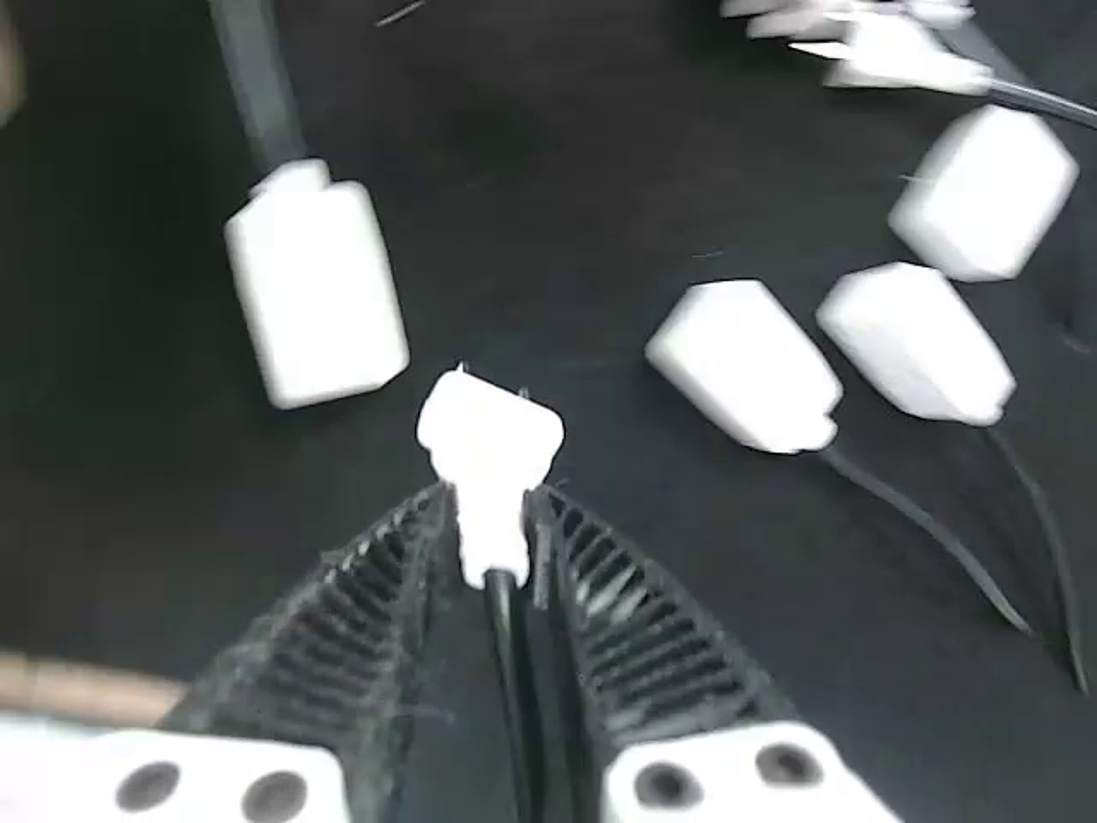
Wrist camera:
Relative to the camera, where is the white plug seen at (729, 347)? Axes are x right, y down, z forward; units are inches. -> 2.1, -0.6, 8.8
